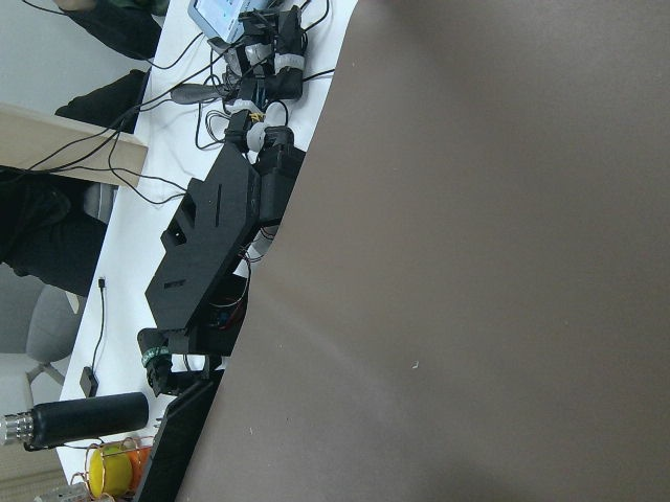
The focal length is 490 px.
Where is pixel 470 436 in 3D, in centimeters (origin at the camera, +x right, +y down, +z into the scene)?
(9.8, 13.3, 35.4)

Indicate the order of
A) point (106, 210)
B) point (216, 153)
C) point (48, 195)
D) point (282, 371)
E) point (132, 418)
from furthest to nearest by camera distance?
point (106, 210), point (48, 195), point (132, 418), point (216, 153), point (282, 371)

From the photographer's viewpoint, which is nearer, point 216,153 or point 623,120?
point 623,120

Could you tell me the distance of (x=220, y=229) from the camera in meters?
0.559

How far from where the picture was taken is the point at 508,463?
333mm

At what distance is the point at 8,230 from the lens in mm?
1202

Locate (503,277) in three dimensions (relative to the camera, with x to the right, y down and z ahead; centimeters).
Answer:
(11.9, 1.7, 34.6)

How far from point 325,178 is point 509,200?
0.193m

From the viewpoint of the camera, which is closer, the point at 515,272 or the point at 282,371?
the point at 515,272

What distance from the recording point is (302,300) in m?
0.489

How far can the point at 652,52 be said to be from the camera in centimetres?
29.2

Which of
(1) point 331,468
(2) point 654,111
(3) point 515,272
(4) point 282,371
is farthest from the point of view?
(4) point 282,371

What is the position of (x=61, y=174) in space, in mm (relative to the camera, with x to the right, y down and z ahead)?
(-522, -152, 925)

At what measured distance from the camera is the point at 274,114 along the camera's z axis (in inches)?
27.96

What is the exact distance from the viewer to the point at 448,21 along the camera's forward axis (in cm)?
39.5

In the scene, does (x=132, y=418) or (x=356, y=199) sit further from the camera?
(x=132, y=418)

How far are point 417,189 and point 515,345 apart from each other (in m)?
0.146

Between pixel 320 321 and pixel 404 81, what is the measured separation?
0.763 feet

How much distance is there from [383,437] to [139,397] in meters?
0.665

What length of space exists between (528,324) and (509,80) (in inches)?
6.96

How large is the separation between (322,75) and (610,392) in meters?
0.517

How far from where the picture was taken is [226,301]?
653mm

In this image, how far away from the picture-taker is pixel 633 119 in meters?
0.296
